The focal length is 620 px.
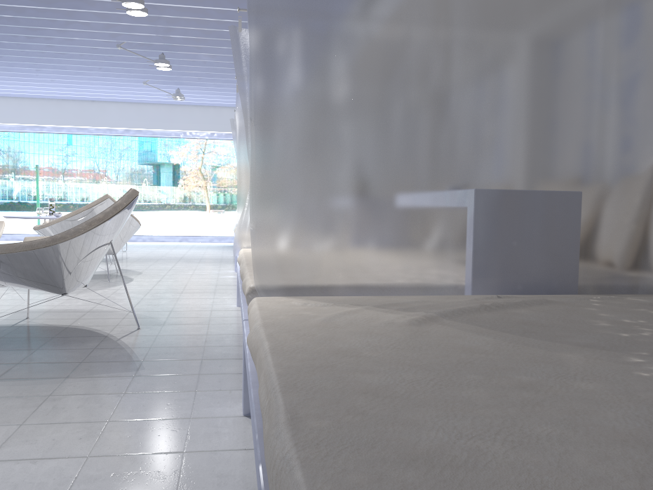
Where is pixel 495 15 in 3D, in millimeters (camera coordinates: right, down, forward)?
(570, -774, 2091)

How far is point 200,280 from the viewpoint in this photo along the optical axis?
5631 millimetres

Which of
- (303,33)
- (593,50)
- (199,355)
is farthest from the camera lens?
(199,355)

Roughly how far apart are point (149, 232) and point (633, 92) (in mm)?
11669

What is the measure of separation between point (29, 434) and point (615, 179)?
6.86ft

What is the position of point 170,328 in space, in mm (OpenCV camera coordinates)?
(-852, 455, 3419)

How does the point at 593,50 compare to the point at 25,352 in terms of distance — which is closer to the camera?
the point at 593,50

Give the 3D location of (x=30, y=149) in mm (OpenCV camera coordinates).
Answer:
(-5853, -1893, 12419)

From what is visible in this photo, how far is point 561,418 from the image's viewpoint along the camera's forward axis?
798mm

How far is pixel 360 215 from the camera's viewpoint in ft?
6.77

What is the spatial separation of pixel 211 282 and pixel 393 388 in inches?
185

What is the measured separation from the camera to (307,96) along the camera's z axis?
2.03 m

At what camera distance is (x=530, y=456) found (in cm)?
67

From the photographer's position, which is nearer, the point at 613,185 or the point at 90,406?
the point at 90,406

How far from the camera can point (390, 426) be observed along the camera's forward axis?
773mm

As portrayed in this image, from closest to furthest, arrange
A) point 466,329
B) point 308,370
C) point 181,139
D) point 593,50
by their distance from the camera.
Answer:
point 308,370 → point 466,329 → point 593,50 → point 181,139

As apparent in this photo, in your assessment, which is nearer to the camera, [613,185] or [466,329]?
[466,329]

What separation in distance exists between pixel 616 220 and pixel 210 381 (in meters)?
1.62

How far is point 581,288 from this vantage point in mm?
2219

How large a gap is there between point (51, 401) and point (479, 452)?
184 cm

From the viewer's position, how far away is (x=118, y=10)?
5.85 metres

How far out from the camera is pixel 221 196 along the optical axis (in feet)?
42.8

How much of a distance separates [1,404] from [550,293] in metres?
1.92
